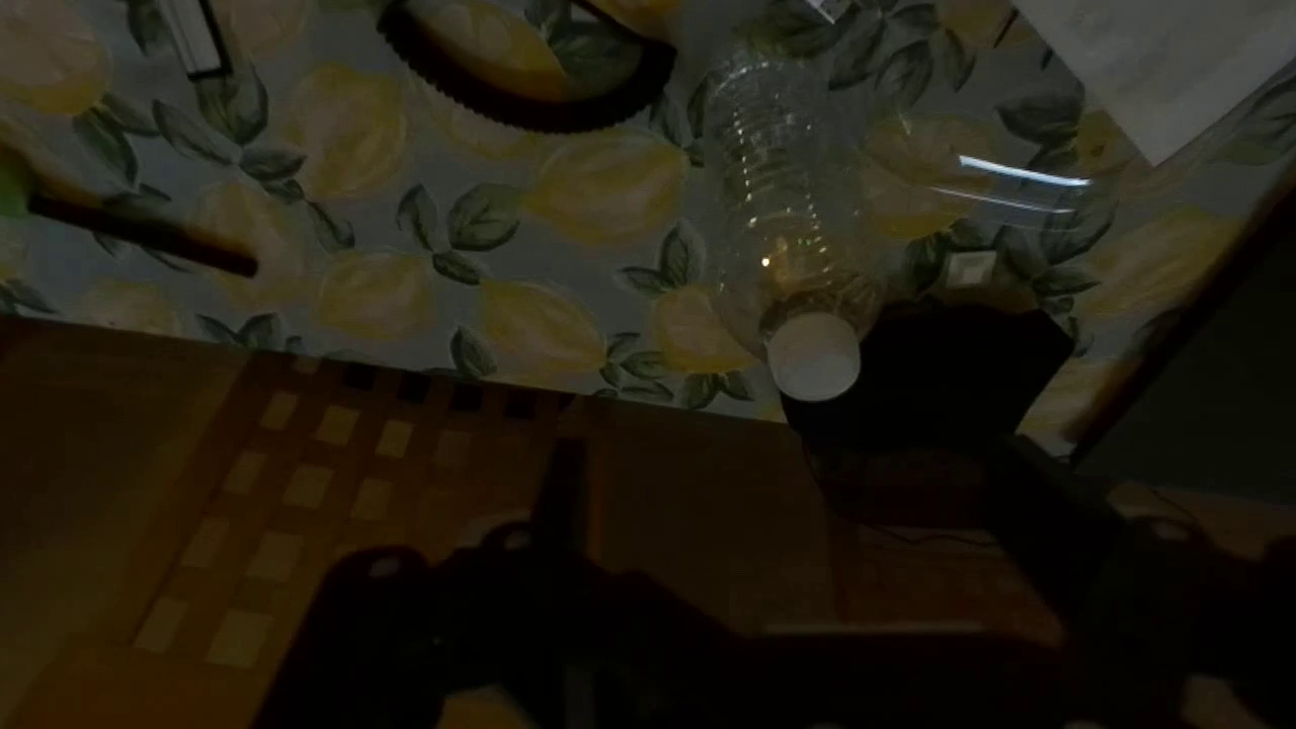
The range from the camera to the bottle is 23.1 centimeters.
The white cap is roughly 2.7 centimeters across.
